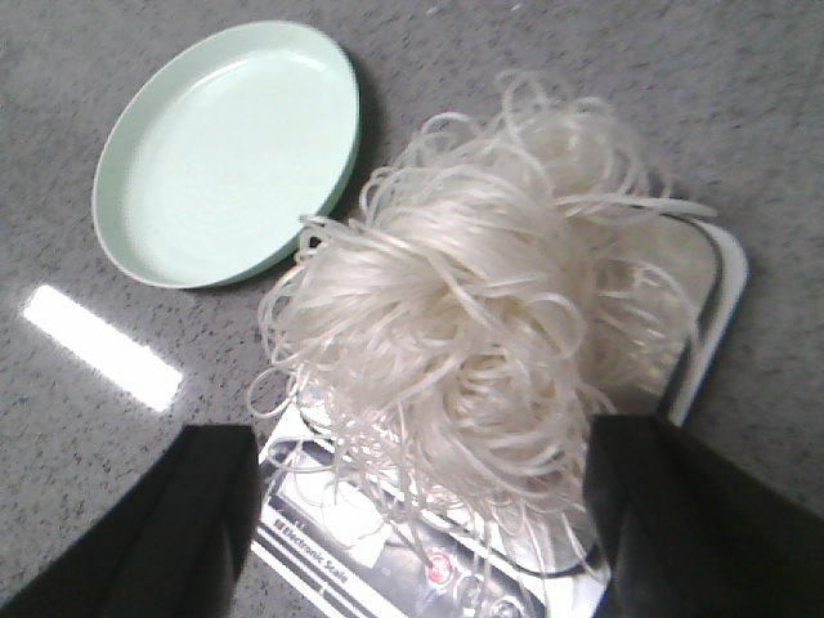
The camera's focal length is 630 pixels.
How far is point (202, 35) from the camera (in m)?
0.459
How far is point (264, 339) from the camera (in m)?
0.329
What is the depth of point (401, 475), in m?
0.215
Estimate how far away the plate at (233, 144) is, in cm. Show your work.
Real size ≈ 18.0 cm
Edges: (124, 272), (333, 41)
Size in the image = √((333 - 124)² + (272 - 41)²) = 312 px
Distance = focal length × real size / size in the image = 630 × 18.0 / 312 = 36.3 cm
